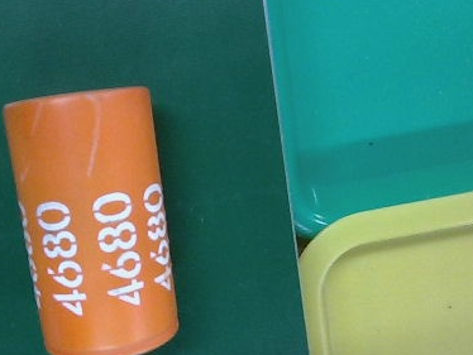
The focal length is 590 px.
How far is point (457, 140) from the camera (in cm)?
27.9
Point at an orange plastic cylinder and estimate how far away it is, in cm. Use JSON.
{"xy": [85, 145], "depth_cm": 16.5}
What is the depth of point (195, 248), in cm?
21.5
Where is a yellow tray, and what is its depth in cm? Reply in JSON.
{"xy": [428, 294], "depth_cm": 29.6}
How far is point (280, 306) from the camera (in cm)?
22.1
